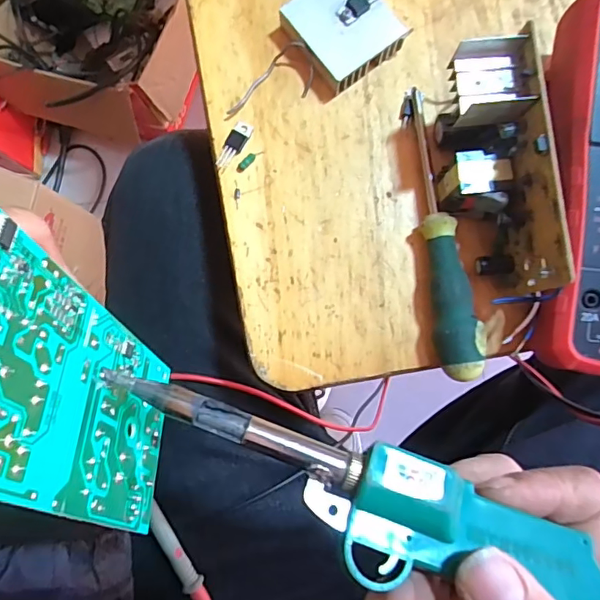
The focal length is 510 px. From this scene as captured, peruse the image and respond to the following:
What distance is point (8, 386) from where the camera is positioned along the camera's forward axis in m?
0.140

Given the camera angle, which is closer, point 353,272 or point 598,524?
point 598,524

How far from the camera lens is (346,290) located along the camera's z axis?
0.276 m

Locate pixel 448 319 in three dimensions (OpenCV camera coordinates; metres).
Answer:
(0.073, 0.010, 0.251)

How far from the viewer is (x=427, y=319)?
0.895ft

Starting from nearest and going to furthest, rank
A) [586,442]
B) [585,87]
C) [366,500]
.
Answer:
[366,500], [585,87], [586,442]

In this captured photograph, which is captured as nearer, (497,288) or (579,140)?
(579,140)

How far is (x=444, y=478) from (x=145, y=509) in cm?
11.9

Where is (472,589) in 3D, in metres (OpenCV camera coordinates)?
(0.053, 0.089, 0.155)

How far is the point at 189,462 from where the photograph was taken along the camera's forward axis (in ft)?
1.080

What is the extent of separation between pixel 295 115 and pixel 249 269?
0.300 ft

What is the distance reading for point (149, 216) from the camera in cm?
32.4

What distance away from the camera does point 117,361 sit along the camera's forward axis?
7.79 inches

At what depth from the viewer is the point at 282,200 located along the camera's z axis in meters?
0.282

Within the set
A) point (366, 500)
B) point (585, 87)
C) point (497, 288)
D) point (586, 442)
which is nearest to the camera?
point (366, 500)

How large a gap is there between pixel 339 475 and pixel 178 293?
18.1cm

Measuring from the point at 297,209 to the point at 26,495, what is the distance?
0.620 feet

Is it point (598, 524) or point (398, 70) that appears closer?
point (598, 524)

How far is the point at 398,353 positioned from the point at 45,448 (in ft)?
0.579

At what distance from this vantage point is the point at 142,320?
319 millimetres

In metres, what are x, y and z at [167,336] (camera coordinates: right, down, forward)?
(-0.083, 0.023, 0.318)

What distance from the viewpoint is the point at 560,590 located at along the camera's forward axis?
0.169 meters

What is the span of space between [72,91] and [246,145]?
0.516 metres
